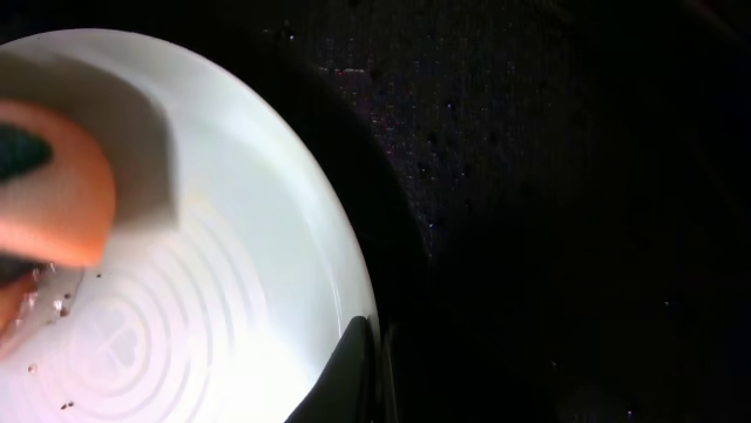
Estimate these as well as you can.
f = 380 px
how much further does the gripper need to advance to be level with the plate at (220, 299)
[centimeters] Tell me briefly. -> Approx. 2.2cm.
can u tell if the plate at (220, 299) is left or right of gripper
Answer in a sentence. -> I'm going with left.
